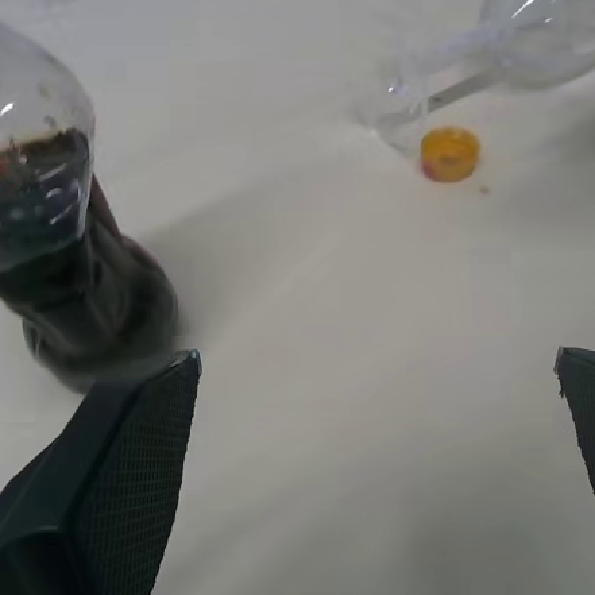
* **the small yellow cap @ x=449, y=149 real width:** 2.8cm
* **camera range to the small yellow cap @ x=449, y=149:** 26.2cm
